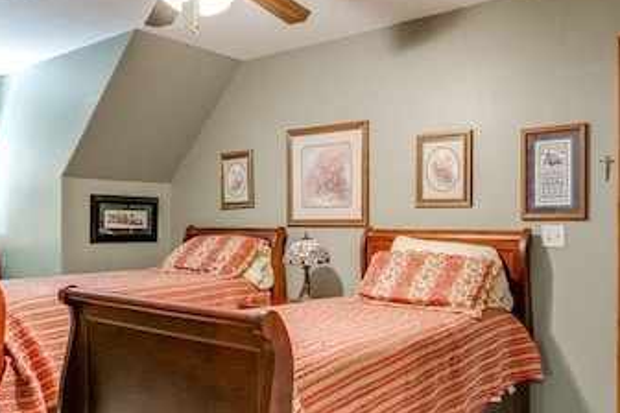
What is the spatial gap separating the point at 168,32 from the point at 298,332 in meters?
2.55

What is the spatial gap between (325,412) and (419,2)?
251cm

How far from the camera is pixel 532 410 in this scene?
10.2 feet

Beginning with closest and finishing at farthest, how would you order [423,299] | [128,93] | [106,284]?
[423,299] < [106,284] < [128,93]

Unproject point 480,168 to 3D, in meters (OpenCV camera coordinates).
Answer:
(0.98, -0.21, 3.38)

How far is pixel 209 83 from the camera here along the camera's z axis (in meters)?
4.63

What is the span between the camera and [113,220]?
15.7ft

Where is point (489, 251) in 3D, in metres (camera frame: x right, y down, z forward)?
(0.98, 0.25, 3.15)

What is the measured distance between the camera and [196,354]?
1.73m

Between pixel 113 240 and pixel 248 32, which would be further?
pixel 113 240

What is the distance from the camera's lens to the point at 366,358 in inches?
77.9

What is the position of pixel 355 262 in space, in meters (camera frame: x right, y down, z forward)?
(0.31, 0.39, 3.90)

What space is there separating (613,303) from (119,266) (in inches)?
145

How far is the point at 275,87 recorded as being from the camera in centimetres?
442

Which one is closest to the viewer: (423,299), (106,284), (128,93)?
(423,299)

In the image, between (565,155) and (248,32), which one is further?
(248,32)

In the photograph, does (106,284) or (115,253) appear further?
(115,253)

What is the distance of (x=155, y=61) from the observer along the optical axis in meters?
4.22

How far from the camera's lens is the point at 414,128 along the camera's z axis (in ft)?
12.0

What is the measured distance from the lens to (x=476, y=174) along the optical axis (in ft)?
11.1

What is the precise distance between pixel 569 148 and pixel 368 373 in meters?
1.84

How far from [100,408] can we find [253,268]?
7.03ft

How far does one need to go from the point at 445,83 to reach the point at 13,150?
3.64 metres
